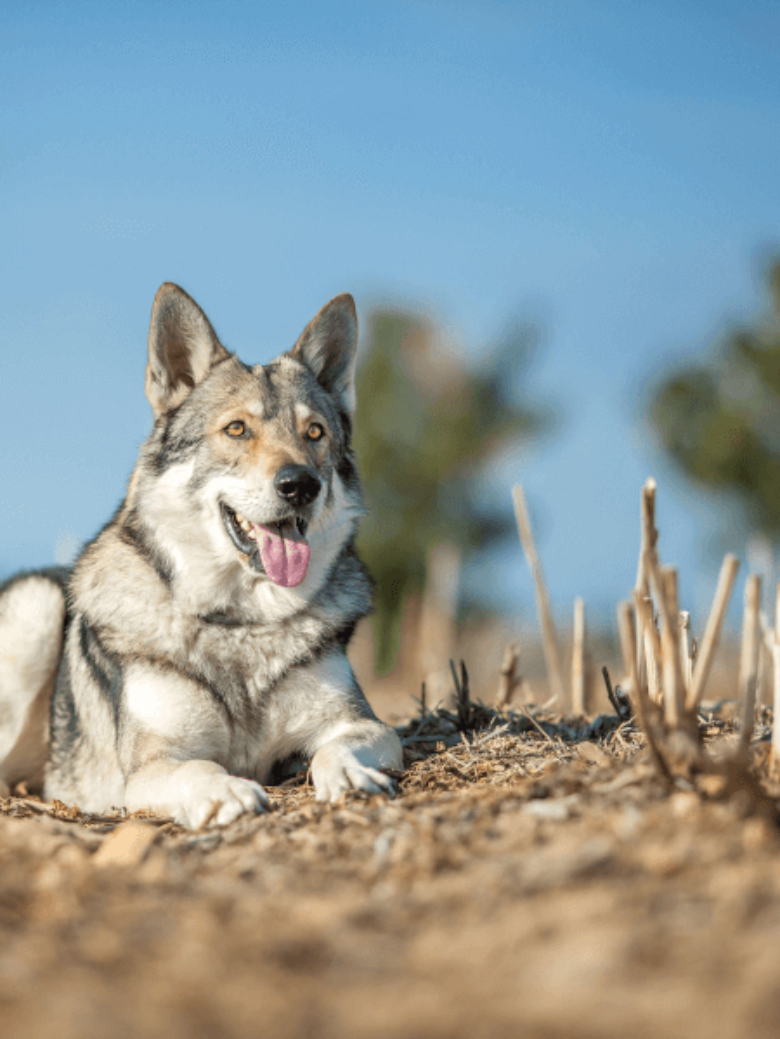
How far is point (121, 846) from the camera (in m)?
3.418
